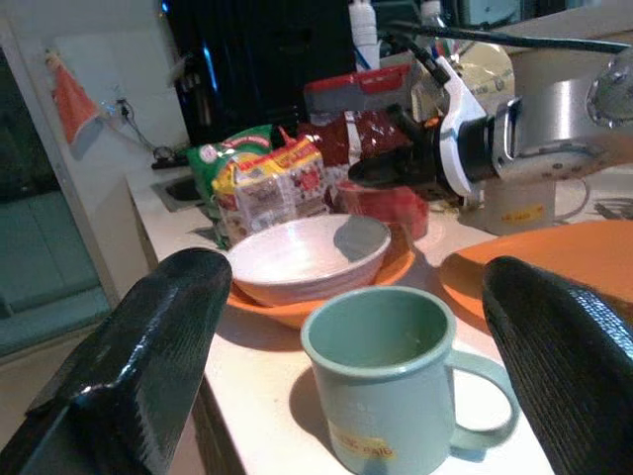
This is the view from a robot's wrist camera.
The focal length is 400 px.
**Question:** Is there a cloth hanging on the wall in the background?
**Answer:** Yes

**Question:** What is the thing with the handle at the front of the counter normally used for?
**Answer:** Holding drinks

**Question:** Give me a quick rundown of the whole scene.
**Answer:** A white counter holds a pale green mug, a white bowl on an orange dish, and a large orange plate on the right. Food packets and red containers are piled up behind them, and a metallic robot arm reaches in from the right. Two dark gripper fingers frame the view, and an orange cloth hangs on the wall at the back left.

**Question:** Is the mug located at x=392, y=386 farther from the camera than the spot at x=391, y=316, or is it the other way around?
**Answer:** The spot at x=391, y=316

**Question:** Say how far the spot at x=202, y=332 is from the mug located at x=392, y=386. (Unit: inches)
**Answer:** 5.5 in

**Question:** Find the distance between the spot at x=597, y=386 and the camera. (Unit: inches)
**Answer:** 2.4 in

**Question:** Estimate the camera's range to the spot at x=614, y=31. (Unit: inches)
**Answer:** 18.8 in

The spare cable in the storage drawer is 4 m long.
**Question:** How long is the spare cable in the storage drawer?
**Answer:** 4 m

